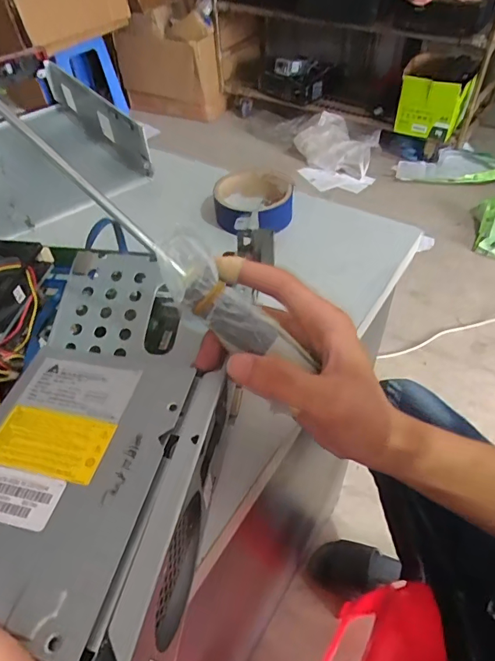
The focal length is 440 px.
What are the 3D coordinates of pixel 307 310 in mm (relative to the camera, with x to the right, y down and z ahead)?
(35, -12, 263)

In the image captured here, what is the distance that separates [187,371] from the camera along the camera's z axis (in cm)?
26.2

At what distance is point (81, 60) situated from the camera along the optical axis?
7.742 feet

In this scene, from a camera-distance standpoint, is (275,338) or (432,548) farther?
(432,548)

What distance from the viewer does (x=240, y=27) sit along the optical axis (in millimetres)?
2432

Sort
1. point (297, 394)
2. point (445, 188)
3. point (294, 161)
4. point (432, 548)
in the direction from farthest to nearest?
point (294, 161)
point (445, 188)
point (432, 548)
point (297, 394)

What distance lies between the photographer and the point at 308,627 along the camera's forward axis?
0.879 meters

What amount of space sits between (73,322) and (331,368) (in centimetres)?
20.5

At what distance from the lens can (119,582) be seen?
19.4 centimetres

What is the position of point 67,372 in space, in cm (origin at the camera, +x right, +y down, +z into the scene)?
(-11.0, 2.6, 27.2)

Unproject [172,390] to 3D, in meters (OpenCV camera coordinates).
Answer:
(-0.043, 0.034, 0.254)

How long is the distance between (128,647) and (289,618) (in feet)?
2.792

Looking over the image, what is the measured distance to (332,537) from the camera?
38.02 inches

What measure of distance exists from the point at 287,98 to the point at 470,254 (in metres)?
1.226

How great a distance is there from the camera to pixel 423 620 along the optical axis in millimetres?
500

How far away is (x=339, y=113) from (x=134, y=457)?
2.325m

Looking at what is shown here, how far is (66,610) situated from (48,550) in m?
0.028

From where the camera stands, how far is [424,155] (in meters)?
2.171

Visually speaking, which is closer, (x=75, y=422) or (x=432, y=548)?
(x=75, y=422)

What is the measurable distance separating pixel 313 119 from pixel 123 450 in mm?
2429

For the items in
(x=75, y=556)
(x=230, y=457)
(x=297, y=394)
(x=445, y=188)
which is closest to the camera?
(x=75, y=556)

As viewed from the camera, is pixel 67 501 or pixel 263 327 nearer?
pixel 67 501

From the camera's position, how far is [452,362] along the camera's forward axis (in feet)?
4.288
